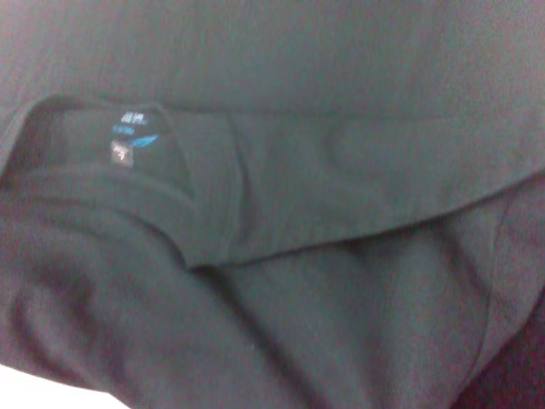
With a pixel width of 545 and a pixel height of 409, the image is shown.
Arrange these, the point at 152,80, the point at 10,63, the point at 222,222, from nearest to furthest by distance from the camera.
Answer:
the point at 222,222 → the point at 152,80 → the point at 10,63

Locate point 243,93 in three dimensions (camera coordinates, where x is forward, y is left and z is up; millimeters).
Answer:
(336, 22, 73)

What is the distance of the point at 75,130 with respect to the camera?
37.6cm

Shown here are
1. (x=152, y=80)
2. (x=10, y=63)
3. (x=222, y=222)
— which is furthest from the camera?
(x=10, y=63)

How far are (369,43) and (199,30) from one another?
121 mm

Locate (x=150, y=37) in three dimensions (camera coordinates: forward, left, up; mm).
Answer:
(375, 92, 121)

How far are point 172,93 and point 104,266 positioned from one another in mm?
125

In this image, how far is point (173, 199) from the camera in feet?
1.08

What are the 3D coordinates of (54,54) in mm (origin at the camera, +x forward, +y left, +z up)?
(414, 178, 121)

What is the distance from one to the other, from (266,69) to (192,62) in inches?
2.29

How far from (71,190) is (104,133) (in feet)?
0.15

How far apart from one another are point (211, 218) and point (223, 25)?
0.447 feet

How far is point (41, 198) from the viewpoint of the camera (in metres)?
0.36

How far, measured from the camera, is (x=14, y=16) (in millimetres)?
449

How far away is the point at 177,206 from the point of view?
0.33 metres

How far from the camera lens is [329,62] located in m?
0.32

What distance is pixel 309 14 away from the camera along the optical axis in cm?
32.9

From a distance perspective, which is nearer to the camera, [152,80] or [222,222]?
[222,222]

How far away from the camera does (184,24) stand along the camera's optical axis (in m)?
0.37

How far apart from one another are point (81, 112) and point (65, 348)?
0.17 m

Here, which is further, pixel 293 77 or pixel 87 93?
pixel 87 93

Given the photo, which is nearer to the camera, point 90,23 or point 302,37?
point 302,37

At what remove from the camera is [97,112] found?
1.224 feet
